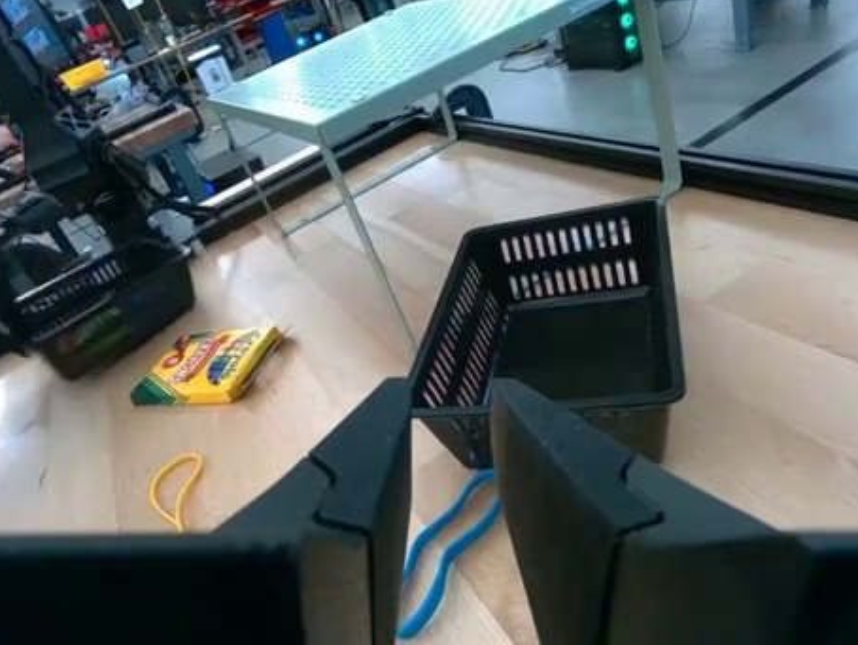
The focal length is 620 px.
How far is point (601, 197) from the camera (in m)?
0.462
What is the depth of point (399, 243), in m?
0.528
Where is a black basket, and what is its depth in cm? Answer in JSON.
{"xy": [93, 313], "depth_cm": 51.5}
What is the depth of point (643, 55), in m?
0.389
